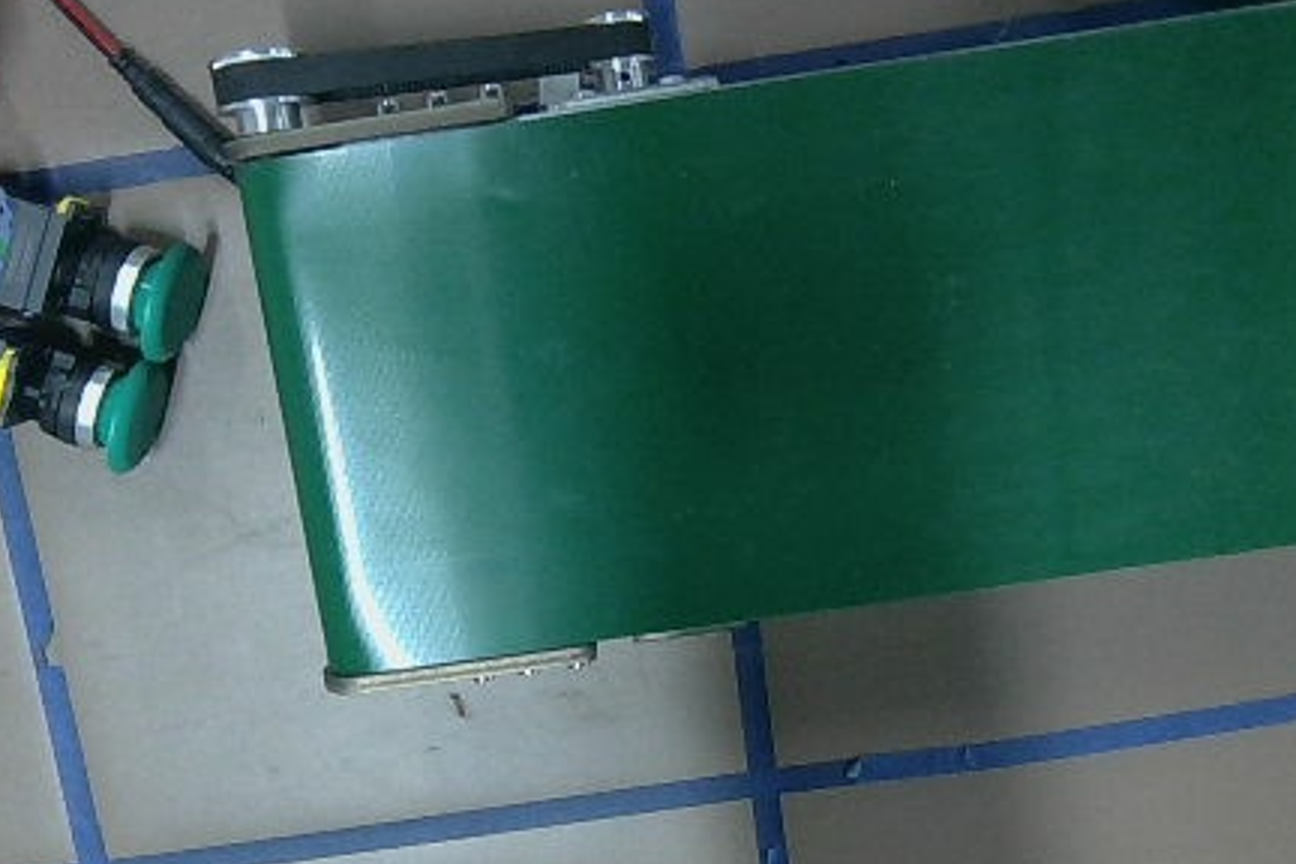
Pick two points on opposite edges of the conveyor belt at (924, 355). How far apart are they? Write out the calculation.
Actual size ≈ 14.8 cm
Edge pixels: (880, 64), (960, 589)
Size in the image = sqrt((960 - 880)^2 + (589 - 64)^2) = 531 px
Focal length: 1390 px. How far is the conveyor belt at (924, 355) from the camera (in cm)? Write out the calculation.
Depth = focal length * actual size / size in the image = 1390 * 14.8 / 531 = 38.7 cm
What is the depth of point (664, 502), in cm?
39.7
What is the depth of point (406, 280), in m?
0.386
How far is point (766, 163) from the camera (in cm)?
38.0
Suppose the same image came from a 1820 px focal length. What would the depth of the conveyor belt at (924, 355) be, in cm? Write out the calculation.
Depth = focal length * actual size / size in the image = 1820 * 14.8 / 531 = 50.7 cm
